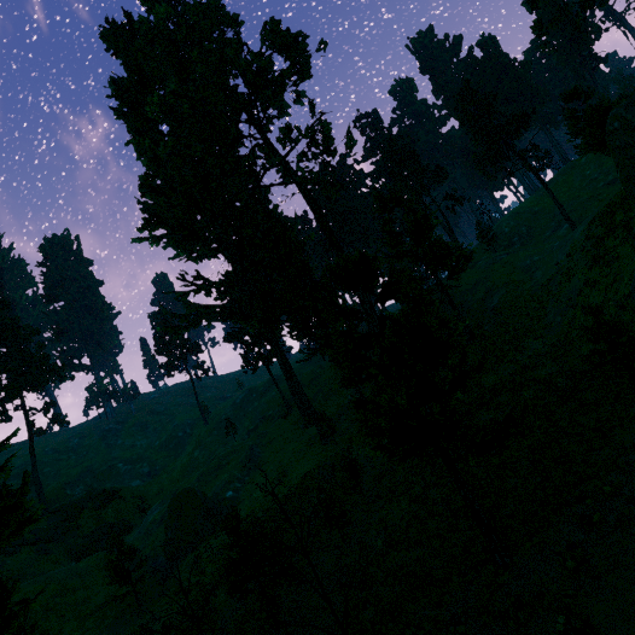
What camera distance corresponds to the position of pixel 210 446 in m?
67.9

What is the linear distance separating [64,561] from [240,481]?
25.9m

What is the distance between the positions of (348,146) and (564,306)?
76.2 feet

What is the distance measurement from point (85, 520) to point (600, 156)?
310 ft

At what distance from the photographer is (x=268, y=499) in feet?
120

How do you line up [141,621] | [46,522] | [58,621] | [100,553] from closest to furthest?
1. [141,621]
2. [58,621]
3. [100,553]
4. [46,522]

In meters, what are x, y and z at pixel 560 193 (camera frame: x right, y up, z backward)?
(39.94, 20.32, -60.88)

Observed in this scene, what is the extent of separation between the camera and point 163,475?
67.4 m

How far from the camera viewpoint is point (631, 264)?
19507 millimetres

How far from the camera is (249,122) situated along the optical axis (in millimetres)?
47767

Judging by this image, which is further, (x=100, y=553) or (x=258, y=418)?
(x=258, y=418)

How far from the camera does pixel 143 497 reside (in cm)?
5604

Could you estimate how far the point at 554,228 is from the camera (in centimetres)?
5303

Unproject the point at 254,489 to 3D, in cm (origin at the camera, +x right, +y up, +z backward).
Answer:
(-633, -1731, -4008)

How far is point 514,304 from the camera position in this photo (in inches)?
1360

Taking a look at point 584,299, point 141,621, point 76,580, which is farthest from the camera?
point 76,580

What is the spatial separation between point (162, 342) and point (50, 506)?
30.5 metres

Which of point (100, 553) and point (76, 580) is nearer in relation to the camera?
point (76, 580)

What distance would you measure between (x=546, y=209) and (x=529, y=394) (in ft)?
168

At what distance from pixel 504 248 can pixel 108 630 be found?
209 ft

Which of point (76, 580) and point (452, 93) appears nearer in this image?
point (76, 580)

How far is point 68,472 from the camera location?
2884 inches

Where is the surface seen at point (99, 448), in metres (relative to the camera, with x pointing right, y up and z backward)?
(-42.78, -25.67, -79.26)
